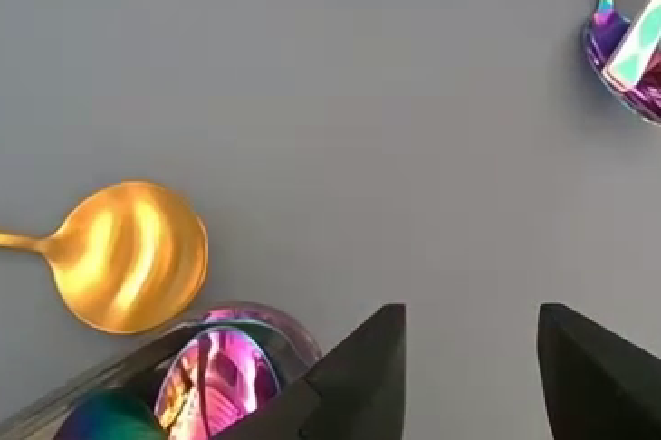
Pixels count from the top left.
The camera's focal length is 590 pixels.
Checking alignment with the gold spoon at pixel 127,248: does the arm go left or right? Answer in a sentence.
To bring the tool in line with the gold spoon at pixel 127,248, nudge it left.
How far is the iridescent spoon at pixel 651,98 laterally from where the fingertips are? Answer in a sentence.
Relative to the jaws, the side-to-side position of the iridescent spoon at pixel 651,98 is 9.3 centimetres to the right.
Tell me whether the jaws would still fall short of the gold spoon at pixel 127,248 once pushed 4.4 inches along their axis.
No.
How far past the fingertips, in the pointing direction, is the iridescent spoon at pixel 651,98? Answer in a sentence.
The approach depth from the fingertips to the iridescent spoon at pixel 651,98 is about 16.7 centimetres.
